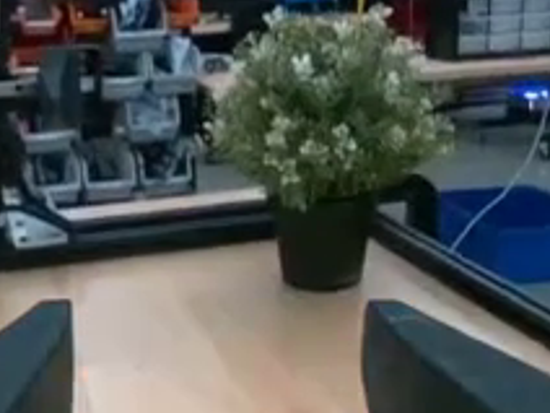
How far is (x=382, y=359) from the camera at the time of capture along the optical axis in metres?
0.102

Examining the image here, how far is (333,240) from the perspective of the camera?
2.172 ft

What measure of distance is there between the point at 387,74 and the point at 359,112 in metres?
0.037

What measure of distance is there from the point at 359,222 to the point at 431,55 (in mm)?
2341

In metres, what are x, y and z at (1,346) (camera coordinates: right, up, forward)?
(-0.029, -0.015, 0.086)

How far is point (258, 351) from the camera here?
58.3 cm

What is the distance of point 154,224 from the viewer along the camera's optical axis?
2.613 feet

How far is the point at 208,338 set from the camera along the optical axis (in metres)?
0.599

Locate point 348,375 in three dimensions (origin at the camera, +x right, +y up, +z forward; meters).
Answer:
(0.044, -0.107, 0.553)

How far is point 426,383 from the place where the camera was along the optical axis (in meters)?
0.090

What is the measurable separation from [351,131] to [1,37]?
25.7 cm

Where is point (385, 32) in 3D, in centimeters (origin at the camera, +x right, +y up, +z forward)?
(7.8, 13.0, 64.5)

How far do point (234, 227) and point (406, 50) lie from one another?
23.9 cm

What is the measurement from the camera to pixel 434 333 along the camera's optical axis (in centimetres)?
9.6

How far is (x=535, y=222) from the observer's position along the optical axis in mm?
3120

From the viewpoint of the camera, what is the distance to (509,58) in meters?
2.819
